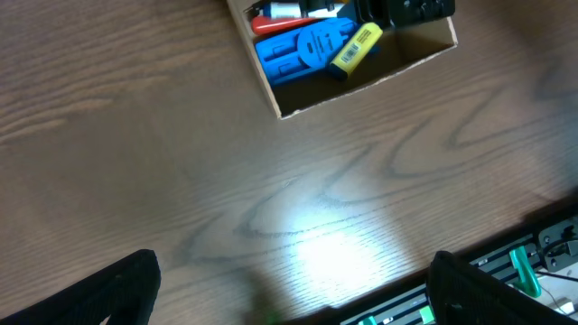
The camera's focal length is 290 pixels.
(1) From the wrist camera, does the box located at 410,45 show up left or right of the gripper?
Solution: right
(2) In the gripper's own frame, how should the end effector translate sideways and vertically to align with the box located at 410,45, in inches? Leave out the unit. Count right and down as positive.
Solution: [5.8, -1.7]
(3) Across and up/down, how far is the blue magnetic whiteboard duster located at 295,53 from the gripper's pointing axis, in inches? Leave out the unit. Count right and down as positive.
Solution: [0.2, -1.4]
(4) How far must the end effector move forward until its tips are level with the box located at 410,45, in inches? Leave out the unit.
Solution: 12.3
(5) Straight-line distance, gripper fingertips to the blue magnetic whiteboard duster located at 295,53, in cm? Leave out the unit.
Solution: 29.4
